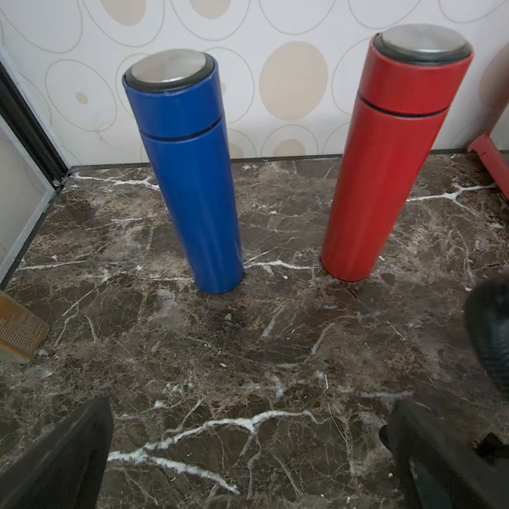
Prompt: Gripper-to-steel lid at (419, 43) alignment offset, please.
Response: right by 4 inches, up by 5 inches

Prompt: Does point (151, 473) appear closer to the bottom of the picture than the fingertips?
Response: yes

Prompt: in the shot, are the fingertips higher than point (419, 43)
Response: no

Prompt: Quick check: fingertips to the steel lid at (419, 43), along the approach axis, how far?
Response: about 6 inches

